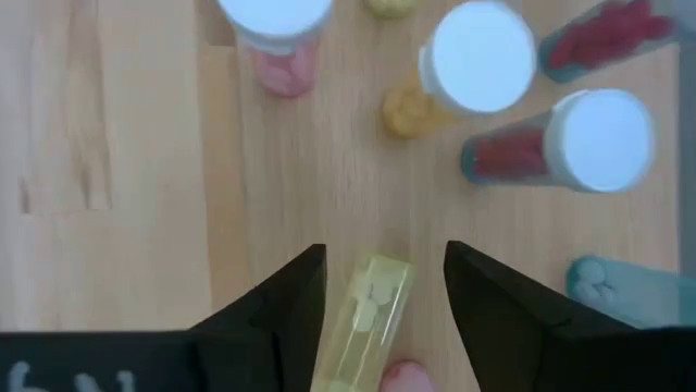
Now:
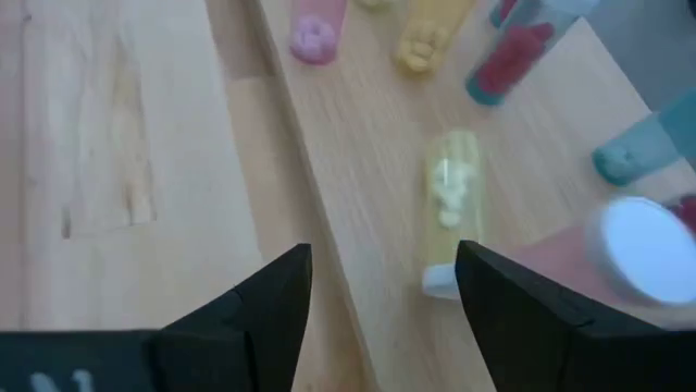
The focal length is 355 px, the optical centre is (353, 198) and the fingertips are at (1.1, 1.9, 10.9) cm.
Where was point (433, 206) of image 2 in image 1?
[349, 309]
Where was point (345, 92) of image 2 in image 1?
[308, 137]
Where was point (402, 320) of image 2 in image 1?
out of view
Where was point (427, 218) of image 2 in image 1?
[340, 320]
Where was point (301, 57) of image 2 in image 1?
[264, 86]
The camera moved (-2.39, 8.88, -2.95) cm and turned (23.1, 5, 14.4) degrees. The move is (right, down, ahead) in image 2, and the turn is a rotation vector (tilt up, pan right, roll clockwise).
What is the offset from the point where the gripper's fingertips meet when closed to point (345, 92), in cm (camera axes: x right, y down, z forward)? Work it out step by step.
In image 1: (308, 137)
Lens distortion: small
With the camera's turn undone = (308, 137) rotated by (-23.1, -5, -14.4) degrees = (279, 299)
Disparity in y = 299 − 92 = 207 px
Pixels from centre = 299 − 198 = 101 px
Depth = (focal length × move down − pixels from centre × move ahead) ÷ disparity = (355 × 8.88 − 101 × (-2.95)) ÷ 207 = (3152.4 − (-297.95)) ÷ 207 = 3450.35 ÷ 207 = 16.7 cm
Right of the camera = (x − centre x) × depth ÷ focal length = (345 − 353) × 16.7 ÷ 355 = -0.4 cm
Down from the camera = (y − centre y) × depth ÷ focal length = (92 − 198) × 16.7 ÷ 355 = -5.0 cm
Offset = (right, down, depth) − fingertips = (-0.4, -5.0, 16.7) − (1.1, 1.9, 10.9) = (-1.5, -6.9, 5.8) cm
Is that point where the fingertips would close? no
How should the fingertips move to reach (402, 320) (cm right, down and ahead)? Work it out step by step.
In image 1: out of view, so can't triangulate
Estimated depth ≈ 12.7 cm
Right of the camera = (x − centre x) × depth ÷ focal length = (402 − 353) × 12.7 ÷ 355 = 1.8 cm
Down from the camera = (y − centre y) × depth ÷ focal length = (320 − 198) × 12.7 ÷ 355 = 4.4 cm
Offset = (right, down, depth) − fingertips = (1.8, 4.4, 12.7) − (1.1, 1.9, 10.9) = (0.7, 2.5, 1.8) cm
Is that point where the fingertips would close? no
